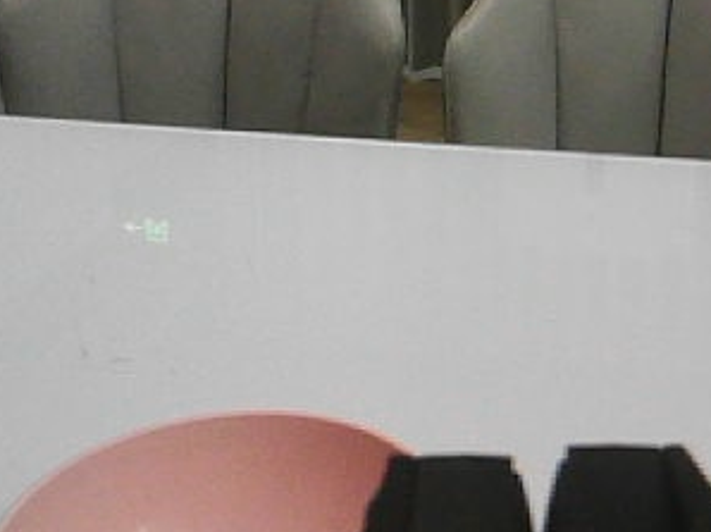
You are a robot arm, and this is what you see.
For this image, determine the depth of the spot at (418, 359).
58.9 centimetres
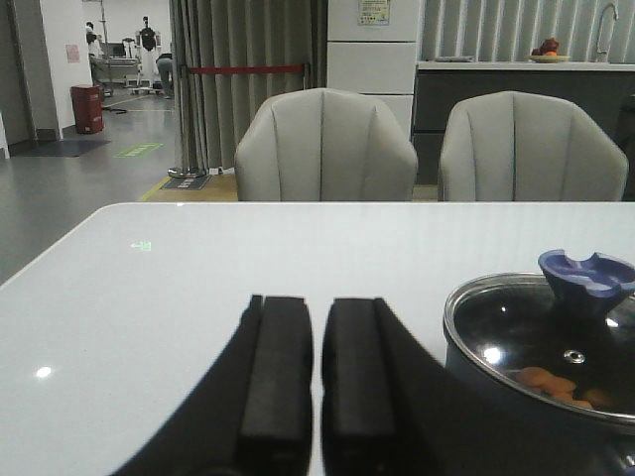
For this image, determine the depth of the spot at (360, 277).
61.0 centimetres
